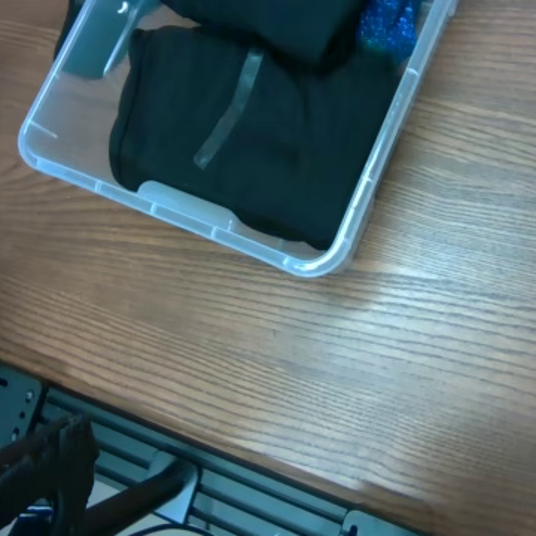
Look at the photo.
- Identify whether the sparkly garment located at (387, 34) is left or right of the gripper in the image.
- right
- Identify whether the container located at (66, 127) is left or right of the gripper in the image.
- left
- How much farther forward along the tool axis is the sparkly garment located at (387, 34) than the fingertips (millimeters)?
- 361 mm
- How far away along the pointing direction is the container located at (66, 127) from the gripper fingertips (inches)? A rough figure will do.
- 13 in
